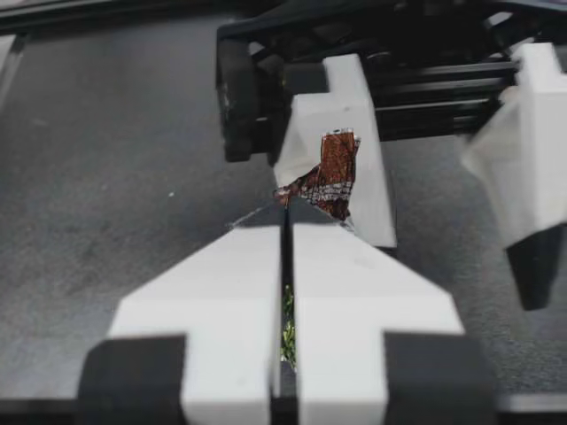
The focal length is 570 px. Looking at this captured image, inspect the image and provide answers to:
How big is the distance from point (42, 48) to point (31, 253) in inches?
9.61

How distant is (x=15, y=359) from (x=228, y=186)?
0.594 ft

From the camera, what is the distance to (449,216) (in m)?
0.373

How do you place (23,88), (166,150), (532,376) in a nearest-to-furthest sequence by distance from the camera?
(532,376) < (166,150) < (23,88)

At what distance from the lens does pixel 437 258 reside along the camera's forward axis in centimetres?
35.6

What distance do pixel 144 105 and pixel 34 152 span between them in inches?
3.86

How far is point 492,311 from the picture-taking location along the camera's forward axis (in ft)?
1.087

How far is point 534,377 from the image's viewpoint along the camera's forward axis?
0.306 metres

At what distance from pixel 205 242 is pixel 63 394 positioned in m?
0.130

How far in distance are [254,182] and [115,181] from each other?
11.0 cm

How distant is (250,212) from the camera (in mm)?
396

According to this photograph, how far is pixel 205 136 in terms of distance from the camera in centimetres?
44.6

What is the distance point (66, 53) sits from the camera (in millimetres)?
536

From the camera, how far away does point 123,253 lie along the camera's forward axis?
0.392 meters

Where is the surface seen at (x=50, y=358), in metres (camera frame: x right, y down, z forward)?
(-0.145, 0.087, 0.355)

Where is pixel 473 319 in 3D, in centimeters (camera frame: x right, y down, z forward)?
(11.3, 5.8, 33.0)

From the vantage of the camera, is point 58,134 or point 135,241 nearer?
point 135,241

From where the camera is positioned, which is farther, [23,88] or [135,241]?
[23,88]

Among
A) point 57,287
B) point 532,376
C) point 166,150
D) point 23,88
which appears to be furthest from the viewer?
point 23,88

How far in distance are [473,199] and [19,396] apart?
315mm

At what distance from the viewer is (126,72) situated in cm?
50.7

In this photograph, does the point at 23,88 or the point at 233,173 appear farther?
the point at 23,88

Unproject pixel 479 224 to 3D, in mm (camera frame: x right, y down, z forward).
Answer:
(129, 2, 366)
